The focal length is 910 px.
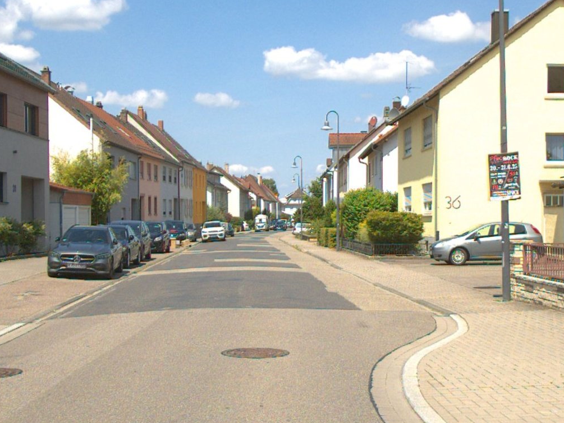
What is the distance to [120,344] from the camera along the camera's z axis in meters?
12.2

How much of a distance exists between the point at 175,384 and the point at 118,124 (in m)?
72.3

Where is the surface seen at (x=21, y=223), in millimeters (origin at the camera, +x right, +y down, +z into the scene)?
(-12136, 529, 42154)

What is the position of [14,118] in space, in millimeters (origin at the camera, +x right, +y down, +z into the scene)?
(-12206, -4067, 41348)

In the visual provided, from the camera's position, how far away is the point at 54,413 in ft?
24.7

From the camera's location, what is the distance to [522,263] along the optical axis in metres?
17.3

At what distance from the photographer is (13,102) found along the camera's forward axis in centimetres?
4132

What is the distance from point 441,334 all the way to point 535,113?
27159mm

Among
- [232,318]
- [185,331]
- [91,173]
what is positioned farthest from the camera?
[91,173]

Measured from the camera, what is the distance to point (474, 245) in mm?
31749

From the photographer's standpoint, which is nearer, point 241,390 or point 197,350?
point 241,390

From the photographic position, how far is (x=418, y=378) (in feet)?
29.5

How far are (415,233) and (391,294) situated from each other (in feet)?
57.9

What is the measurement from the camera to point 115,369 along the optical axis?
385 inches

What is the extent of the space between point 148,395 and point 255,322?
19.5ft

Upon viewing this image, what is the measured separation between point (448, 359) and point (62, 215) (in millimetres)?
41516

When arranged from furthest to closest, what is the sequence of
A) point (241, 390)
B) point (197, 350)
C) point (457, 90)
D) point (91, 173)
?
1. point (91, 173)
2. point (457, 90)
3. point (197, 350)
4. point (241, 390)

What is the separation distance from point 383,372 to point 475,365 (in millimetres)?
1035

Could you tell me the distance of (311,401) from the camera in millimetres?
7930

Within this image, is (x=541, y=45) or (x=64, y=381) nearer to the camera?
(x=64, y=381)

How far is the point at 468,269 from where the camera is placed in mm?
29059

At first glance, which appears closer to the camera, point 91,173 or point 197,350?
point 197,350

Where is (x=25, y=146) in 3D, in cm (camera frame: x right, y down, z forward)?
(-1214, -292, 4293)
